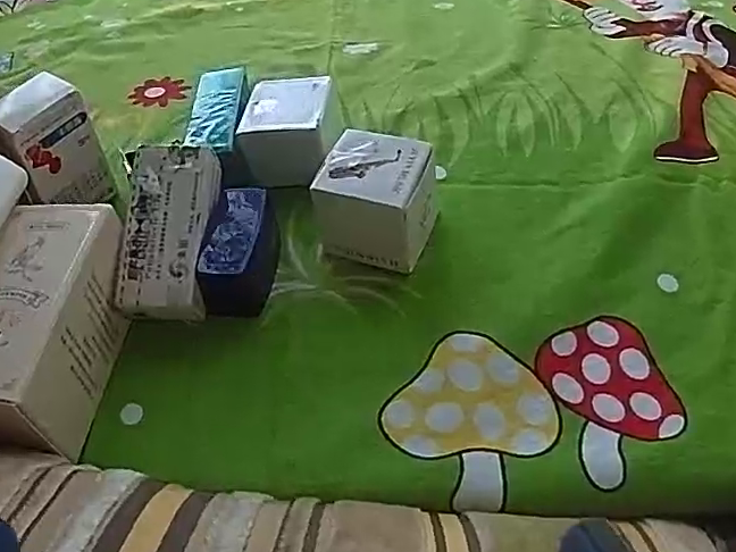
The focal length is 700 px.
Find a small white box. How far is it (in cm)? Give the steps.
Position in the image: (377, 181)
Endpoints: (360, 261), (388, 134)
Size in the image = √((388 − 360)² + (261 − 134)²) = 130 px
Actual size ≈ 5.4 cm
Depth = focal length × actual size ÷ size in the image = 700 × 5.4 ÷ 130 = 29.1 cm
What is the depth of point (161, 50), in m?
0.449
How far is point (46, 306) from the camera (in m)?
0.249
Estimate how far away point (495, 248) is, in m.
0.292
